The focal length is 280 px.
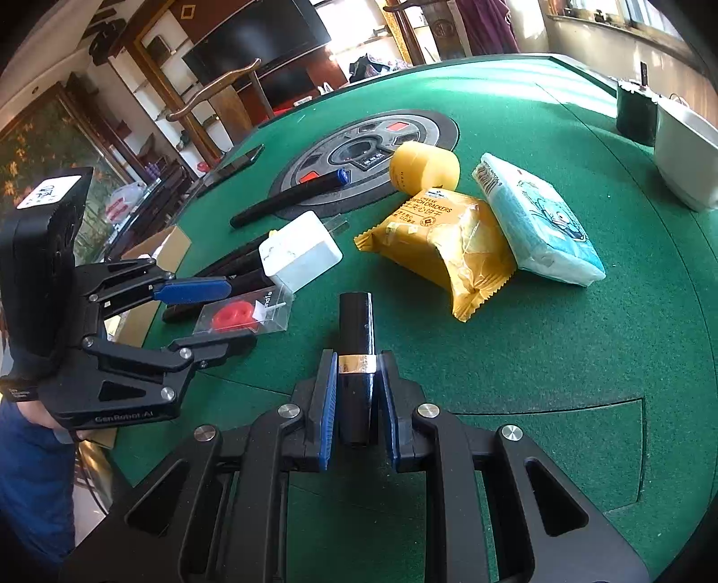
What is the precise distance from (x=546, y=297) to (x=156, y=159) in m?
3.872

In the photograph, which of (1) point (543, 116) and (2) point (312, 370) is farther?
(1) point (543, 116)

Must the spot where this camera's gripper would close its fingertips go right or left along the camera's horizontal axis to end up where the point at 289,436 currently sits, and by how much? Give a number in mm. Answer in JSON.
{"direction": "left", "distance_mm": 20}

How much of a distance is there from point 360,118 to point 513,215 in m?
0.349

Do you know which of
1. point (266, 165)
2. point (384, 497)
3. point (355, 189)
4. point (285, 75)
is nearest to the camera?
point (384, 497)

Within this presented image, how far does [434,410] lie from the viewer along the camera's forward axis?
0.075 meters

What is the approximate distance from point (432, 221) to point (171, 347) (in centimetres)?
15.3

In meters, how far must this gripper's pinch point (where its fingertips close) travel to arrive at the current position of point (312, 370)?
0.032

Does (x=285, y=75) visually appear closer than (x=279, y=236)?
No

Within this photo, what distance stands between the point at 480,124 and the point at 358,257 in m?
0.205

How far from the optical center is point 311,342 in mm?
159

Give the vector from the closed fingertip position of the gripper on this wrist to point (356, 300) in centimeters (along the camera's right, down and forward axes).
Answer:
(-0.1, -3.3, 0.5)

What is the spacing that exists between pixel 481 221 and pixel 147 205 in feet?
6.252

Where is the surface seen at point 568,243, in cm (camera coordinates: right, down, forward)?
(9.0, -2.1, 9.0)

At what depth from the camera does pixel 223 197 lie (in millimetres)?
396

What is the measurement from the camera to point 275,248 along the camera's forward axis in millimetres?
189

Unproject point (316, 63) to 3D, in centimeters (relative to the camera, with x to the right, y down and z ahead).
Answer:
(-31.1, -181.4, 161.1)

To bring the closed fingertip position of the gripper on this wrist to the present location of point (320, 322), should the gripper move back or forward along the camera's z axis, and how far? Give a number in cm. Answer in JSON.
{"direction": "forward", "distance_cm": 3.5}

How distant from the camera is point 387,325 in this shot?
145mm

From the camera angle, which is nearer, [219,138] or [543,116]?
[543,116]

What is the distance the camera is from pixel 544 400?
0.297 ft

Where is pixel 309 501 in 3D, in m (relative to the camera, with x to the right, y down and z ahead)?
(-0.022, 0.100, 0.104)

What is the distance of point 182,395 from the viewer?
0.114 m

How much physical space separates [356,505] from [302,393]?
6.3 cm

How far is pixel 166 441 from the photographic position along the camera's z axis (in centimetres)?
15.7

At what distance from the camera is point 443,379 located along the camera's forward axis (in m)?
0.117

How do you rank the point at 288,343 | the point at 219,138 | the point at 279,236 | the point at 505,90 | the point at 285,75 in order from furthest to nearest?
the point at 219,138
the point at 285,75
the point at 505,90
the point at 279,236
the point at 288,343
